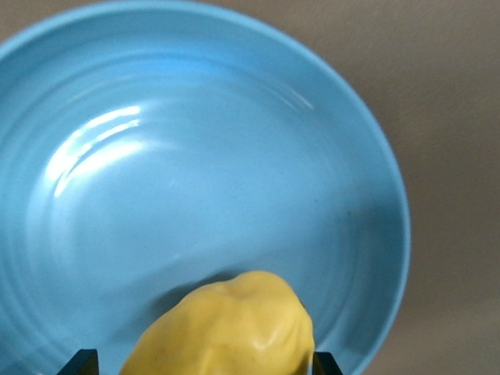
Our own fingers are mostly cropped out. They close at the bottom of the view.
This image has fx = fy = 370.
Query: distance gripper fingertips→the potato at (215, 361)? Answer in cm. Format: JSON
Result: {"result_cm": 3.4}
